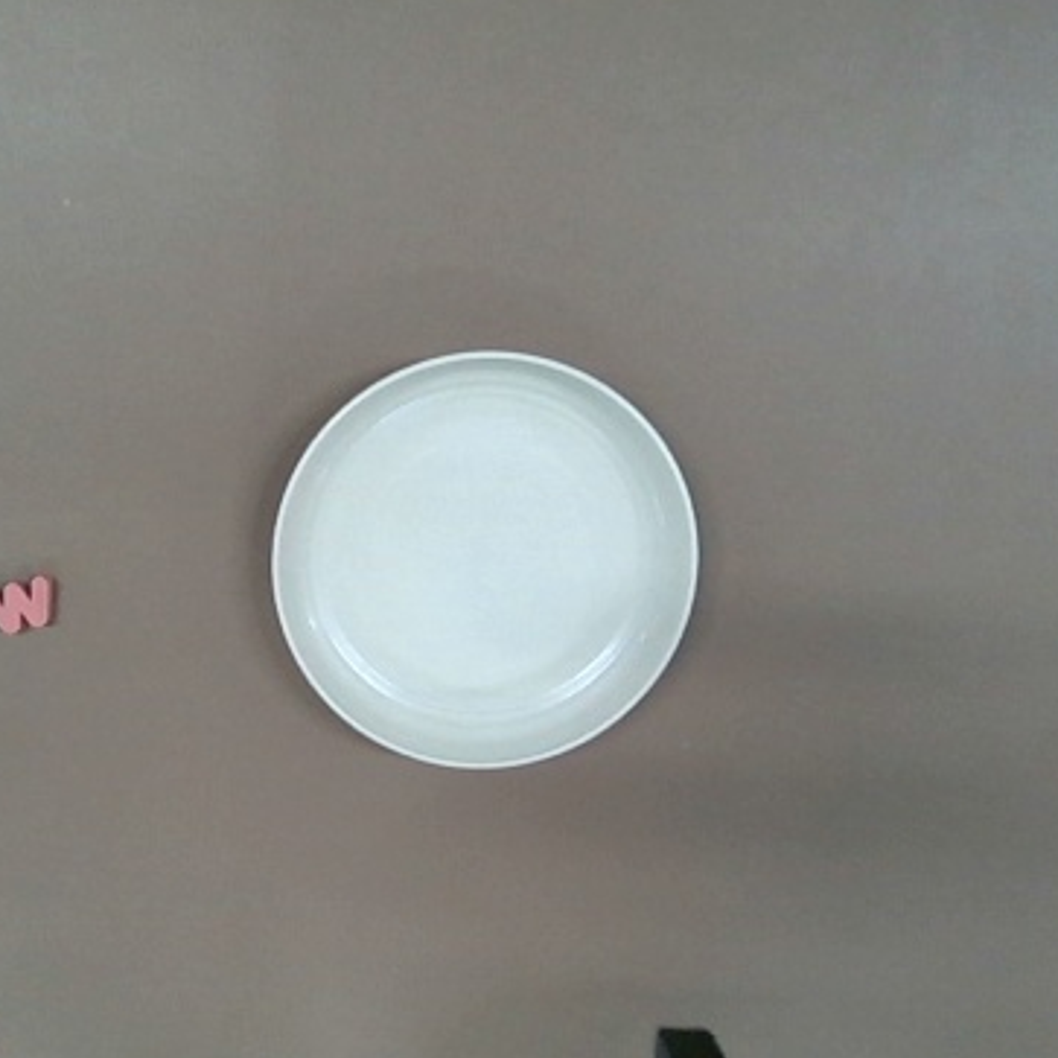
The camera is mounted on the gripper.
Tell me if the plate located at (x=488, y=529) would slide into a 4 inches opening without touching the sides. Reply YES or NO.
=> NO.
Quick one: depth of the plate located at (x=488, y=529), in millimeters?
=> 539 millimeters.
